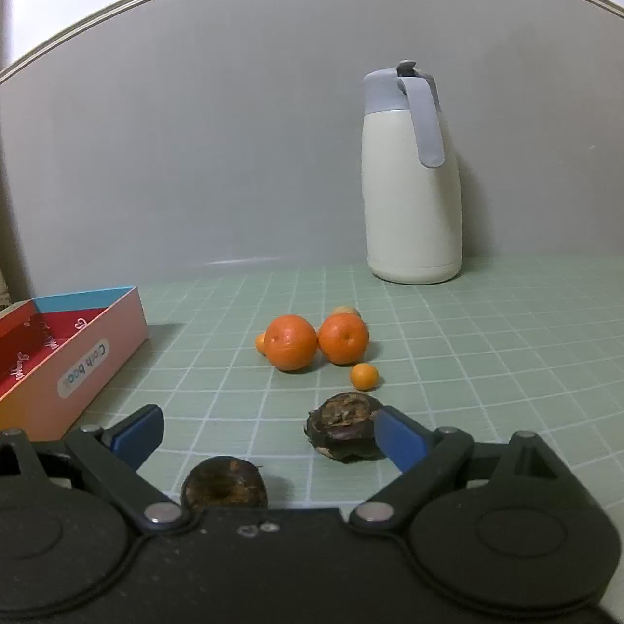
Scanned at equal distance, which of the white jug or the large orange located at <291, 337> would fill more pixels of a time-of-flight sensor's image?
the white jug
Someone mistakenly called the bigger of these two the smaller one. Which did they call smaller, the large orange located at <291, 337> or the white jug?
the white jug
If a crop box centered on the white jug were slid until it was centered on the large orange located at <291, 337>, would it slide right or left?
left
If x-coordinates increased from the right edge toward the left edge, would the large orange located at <291, 337> have a higher x-coordinate than the white jug?
yes
